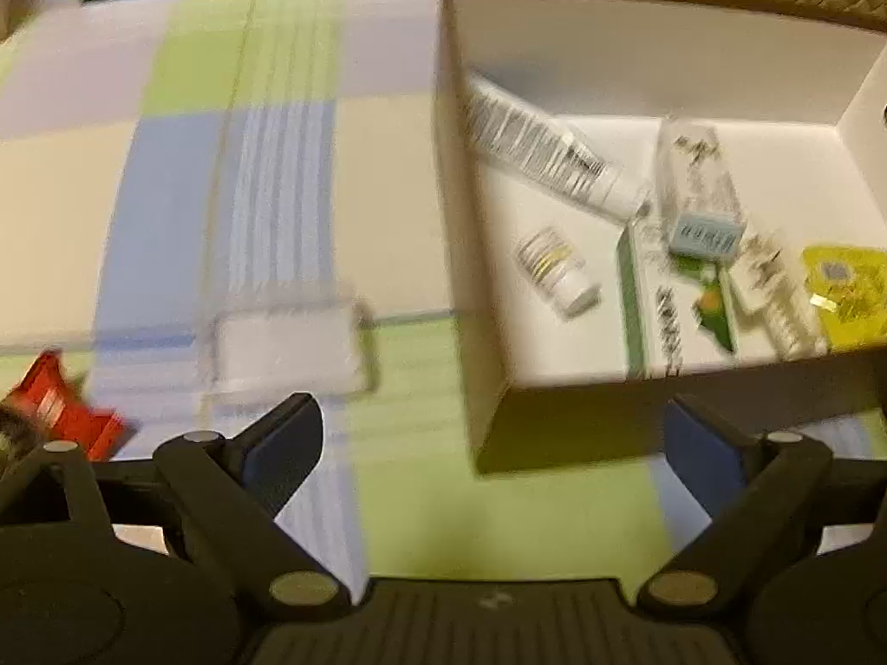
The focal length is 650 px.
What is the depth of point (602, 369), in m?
0.345
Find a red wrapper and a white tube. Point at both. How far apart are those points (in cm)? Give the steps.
Red wrapper: pixel (55, 407), depth ≈ 26.2 cm
White tube: pixel (556, 149), depth ≈ 39.4 cm
Offset in the image plane ≈ 29.3 cm
Depth offset = 39.4 − 26.2 = 13.2 cm
Total distance = √(offset in the image plane² + depth offset²) = √(29.3² + 13.2²) = 32.1 cm
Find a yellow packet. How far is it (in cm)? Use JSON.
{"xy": [854, 295], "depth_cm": 37.9}
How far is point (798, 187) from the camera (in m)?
0.445
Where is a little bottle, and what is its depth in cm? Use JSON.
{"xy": [560, 269], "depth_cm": 35.1}
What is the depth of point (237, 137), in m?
0.404
